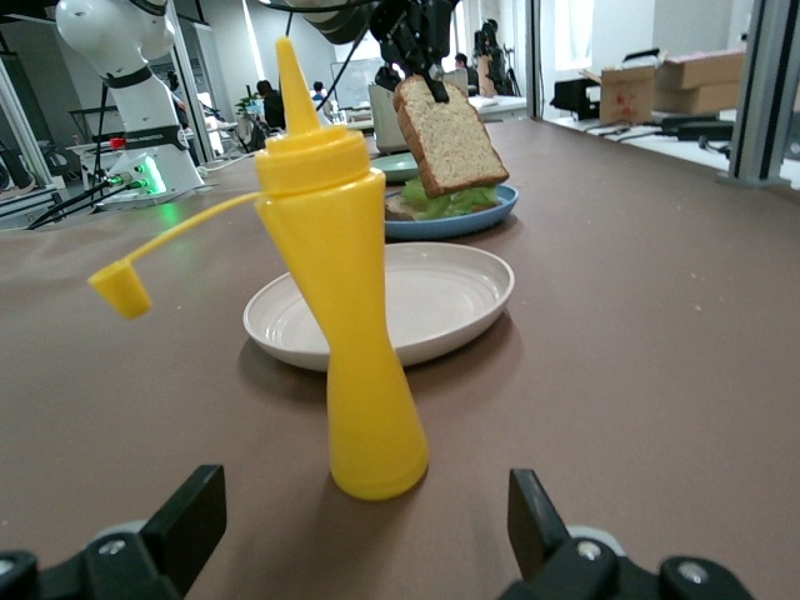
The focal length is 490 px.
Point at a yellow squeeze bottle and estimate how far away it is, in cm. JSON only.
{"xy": [320, 205], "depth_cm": 14.6}
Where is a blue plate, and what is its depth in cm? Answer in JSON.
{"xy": [454, 225], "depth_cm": 51.3}
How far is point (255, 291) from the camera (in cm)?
45.9
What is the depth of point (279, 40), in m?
0.15
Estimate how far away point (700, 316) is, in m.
0.31
